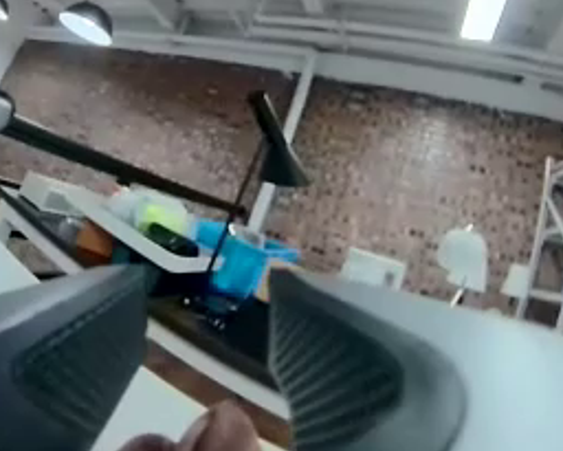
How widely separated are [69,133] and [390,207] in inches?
150.61

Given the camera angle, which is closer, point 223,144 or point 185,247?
point 185,247

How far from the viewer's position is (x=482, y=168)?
2498mm

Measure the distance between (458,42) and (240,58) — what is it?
2.04 meters

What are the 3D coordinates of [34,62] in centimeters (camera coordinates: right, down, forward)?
(-415.2, -252.7, 411.2)

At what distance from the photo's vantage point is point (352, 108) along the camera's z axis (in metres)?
2.80

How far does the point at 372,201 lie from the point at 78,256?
2.34 metres

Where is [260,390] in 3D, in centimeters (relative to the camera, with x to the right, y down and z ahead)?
(-2.7, 28.3, 58.5)

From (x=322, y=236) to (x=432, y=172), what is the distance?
3.235 feet

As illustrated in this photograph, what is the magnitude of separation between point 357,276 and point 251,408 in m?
1.07

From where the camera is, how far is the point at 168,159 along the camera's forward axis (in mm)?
3197

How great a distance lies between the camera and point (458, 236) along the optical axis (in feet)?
3.08

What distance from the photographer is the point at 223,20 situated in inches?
128.08

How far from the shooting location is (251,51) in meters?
3.02

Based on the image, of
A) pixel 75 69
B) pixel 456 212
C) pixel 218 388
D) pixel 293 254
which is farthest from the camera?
pixel 75 69

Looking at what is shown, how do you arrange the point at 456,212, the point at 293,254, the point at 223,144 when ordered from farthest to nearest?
the point at 223,144 > the point at 456,212 > the point at 293,254

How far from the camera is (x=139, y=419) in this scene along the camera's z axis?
0.31m

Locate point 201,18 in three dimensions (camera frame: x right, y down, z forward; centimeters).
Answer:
(-89.1, -242.4, 333.5)

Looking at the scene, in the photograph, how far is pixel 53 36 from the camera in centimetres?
398.3

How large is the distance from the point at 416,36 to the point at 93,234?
249.5 centimetres

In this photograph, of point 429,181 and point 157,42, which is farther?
point 157,42

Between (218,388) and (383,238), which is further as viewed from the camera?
(383,238)

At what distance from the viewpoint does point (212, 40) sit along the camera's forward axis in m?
3.06
